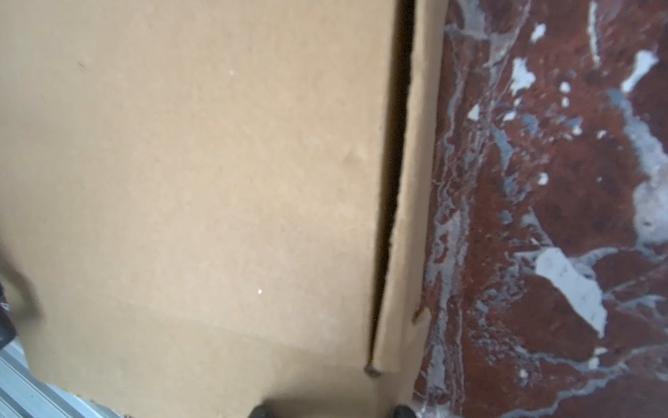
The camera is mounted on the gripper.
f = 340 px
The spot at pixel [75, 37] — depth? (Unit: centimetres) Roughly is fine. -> 10 centimetres
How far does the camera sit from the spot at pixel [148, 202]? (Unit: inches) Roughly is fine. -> 4 inches
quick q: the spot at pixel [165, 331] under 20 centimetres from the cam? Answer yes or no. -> yes
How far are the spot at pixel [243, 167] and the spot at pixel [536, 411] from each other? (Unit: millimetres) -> 116 millimetres
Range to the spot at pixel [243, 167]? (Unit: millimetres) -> 86 millimetres
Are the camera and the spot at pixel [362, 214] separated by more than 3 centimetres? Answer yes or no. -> yes
